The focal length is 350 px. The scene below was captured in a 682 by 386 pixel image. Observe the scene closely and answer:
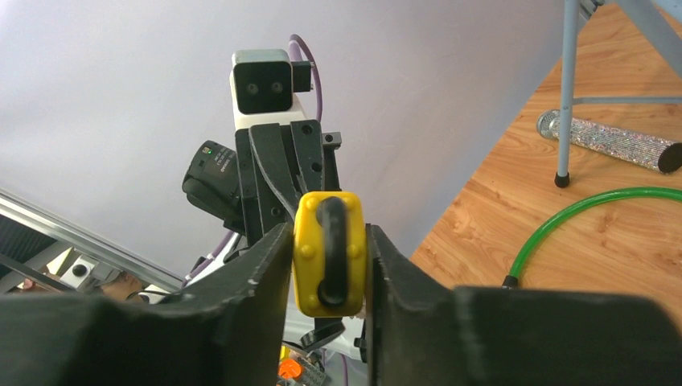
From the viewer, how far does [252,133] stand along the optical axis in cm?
23.4

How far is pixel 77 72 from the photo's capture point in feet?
2.073

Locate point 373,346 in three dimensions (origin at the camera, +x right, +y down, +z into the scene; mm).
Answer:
(10, 44, 98)

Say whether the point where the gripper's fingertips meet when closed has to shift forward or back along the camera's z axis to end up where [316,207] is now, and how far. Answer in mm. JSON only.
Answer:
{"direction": "back", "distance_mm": 25}

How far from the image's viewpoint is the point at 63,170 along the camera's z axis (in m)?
0.674

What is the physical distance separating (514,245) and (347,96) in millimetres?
426

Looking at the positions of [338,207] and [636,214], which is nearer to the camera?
[338,207]

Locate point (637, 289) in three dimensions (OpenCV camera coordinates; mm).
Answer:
(337, 110, 384)

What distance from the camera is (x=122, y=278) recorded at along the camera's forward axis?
740 mm

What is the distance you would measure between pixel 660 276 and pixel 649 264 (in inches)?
0.71

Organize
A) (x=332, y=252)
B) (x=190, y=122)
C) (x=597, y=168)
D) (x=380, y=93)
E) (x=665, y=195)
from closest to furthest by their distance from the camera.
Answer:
(x=332, y=252)
(x=665, y=195)
(x=597, y=168)
(x=190, y=122)
(x=380, y=93)

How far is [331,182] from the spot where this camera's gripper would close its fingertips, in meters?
0.118

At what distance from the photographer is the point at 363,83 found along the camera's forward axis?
724 millimetres

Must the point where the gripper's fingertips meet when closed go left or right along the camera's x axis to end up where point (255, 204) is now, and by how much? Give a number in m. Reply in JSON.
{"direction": "left", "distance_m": 0.052}

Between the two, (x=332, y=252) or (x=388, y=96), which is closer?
(x=332, y=252)

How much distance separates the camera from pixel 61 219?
698 millimetres

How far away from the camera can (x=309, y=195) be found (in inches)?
5.05

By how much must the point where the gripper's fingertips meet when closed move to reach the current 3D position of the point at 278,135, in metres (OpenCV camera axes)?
(-0.035, -0.056, 0.088)

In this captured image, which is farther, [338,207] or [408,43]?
[408,43]

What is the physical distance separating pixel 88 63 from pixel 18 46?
109 millimetres

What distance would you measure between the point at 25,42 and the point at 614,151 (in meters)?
0.966

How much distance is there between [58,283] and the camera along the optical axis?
1.943 ft

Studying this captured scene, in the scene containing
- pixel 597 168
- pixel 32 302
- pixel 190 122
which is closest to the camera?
pixel 32 302

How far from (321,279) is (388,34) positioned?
69.1cm

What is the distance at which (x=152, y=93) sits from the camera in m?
0.662

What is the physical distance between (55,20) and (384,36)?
60.5 centimetres

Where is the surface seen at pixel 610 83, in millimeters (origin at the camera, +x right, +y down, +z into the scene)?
(459, -182, 575)
